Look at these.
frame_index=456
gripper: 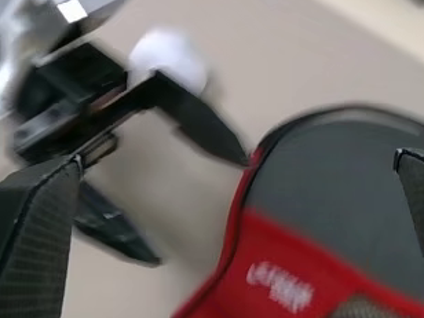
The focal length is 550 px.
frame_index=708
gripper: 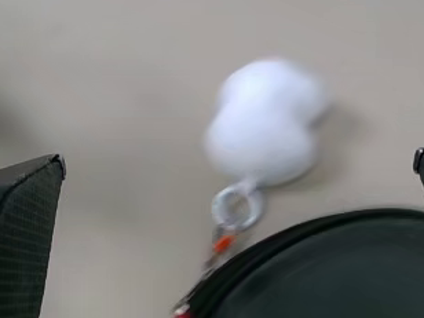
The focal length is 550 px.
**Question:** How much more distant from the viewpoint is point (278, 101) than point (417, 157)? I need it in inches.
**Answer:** ~7.2 inches

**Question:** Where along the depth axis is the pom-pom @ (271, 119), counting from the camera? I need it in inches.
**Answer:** ~11.5 inches

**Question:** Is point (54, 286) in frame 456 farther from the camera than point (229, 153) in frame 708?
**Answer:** no

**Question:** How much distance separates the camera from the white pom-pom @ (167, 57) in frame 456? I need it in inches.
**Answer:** ~17.6 inches

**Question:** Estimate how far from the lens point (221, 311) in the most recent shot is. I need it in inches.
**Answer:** ~9.5 inches

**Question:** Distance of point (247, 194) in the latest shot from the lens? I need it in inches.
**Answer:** ~11.5 inches

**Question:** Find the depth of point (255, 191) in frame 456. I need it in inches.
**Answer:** ~15.4 inches

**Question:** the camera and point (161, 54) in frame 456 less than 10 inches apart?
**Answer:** no

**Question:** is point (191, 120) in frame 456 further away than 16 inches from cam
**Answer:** no

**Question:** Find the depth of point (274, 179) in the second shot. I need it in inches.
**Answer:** ~11.5 inches

